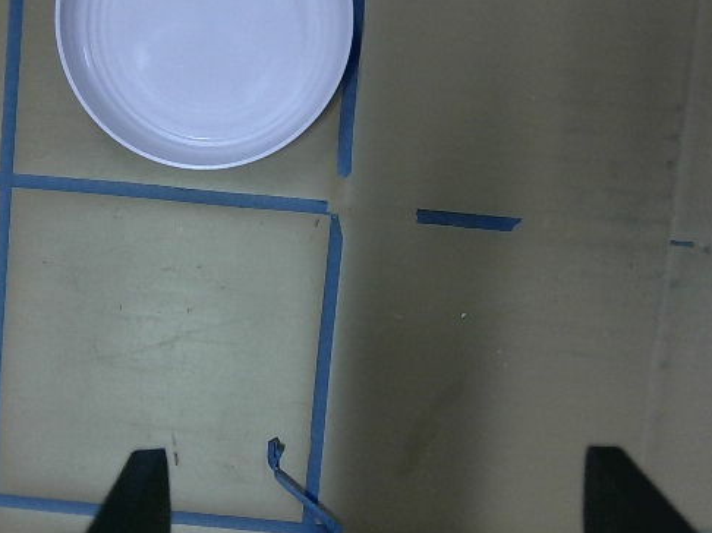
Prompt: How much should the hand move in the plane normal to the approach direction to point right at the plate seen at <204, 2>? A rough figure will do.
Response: 10 centimetres left and 17 centimetres up

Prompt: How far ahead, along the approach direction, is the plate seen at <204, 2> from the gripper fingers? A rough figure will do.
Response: 33 centimetres

